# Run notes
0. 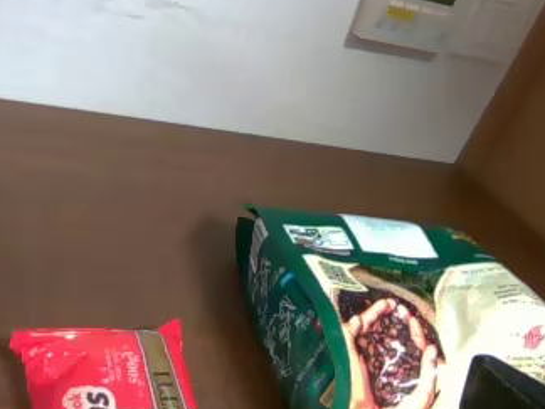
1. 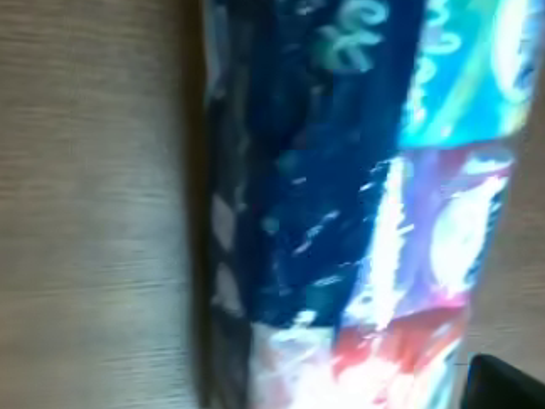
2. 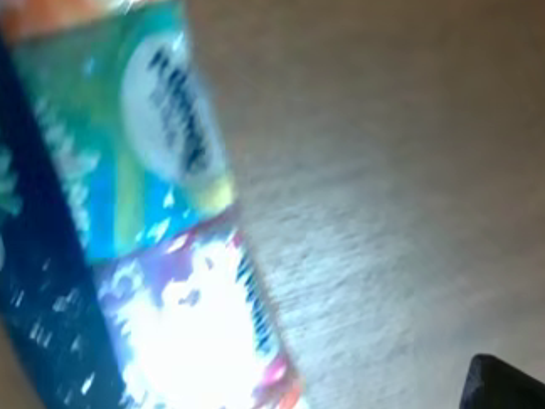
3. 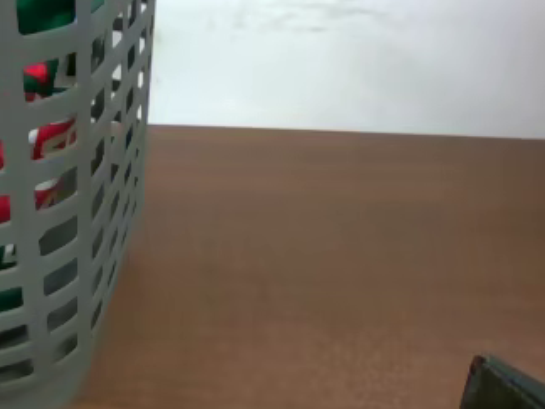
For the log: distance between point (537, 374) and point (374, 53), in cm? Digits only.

36.3

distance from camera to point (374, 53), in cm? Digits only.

59.3

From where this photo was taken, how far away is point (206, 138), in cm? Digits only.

59.3

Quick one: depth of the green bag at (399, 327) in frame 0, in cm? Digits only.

31.2

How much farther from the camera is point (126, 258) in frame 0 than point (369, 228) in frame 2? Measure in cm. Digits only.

16.6

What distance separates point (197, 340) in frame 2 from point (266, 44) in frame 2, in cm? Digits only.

10.5

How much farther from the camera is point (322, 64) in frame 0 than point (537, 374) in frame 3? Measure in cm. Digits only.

31.1

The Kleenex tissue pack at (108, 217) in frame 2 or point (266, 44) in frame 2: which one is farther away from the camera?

point (266, 44) in frame 2

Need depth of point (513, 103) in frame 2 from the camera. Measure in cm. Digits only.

23.9

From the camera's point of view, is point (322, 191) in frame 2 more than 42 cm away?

no

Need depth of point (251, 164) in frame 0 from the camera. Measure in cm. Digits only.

60.1

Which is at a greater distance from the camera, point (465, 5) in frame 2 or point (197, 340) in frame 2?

point (465, 5) in frame 2

